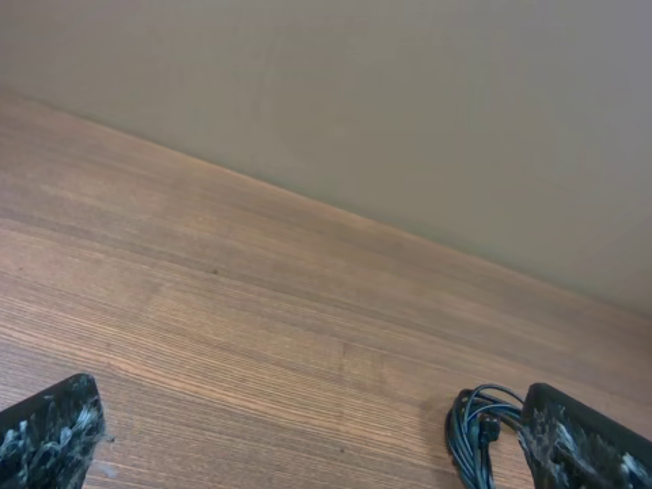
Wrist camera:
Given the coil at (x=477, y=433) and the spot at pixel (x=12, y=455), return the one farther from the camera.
The coil at (x=477, y=433) is more distant.
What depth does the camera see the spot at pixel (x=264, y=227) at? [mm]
Somewhere near 510 millimetres.
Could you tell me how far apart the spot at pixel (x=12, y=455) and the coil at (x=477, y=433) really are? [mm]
Around 326 millimetres.
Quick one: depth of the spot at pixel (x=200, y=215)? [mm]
It's roughly 481 millimetres from the lens.
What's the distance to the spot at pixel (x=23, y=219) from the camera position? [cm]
It's 37.1 centimetres away.
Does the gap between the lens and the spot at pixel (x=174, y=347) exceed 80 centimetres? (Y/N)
N.
